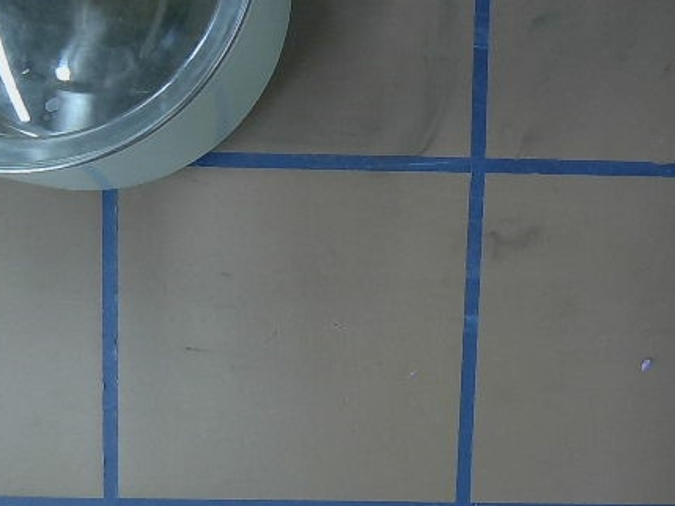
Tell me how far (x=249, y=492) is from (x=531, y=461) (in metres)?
0.197

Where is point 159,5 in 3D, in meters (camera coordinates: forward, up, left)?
(0.432, 0.144, 0.103)

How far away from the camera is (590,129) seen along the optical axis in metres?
0.479

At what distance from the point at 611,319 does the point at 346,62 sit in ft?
0.814

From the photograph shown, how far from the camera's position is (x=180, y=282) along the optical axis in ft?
1.616

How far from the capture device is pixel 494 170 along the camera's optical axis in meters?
0.483

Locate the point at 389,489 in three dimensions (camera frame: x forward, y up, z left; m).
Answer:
(0.498, -0.165, -0.036)

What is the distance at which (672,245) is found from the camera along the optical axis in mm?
483

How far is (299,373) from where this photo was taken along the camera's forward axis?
0.495 m

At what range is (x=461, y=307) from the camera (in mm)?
489

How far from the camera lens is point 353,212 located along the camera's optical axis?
1.597 feet

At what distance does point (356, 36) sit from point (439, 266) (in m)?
0.160

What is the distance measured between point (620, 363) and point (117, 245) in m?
0.350

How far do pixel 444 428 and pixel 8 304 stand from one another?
0.306m

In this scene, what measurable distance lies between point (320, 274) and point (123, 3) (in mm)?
203

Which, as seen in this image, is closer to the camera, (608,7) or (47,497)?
(608,7)

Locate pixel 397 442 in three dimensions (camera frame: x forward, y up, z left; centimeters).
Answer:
(49.6, -13.1, -4.1)

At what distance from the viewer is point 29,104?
0.439 metres

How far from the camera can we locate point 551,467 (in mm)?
494
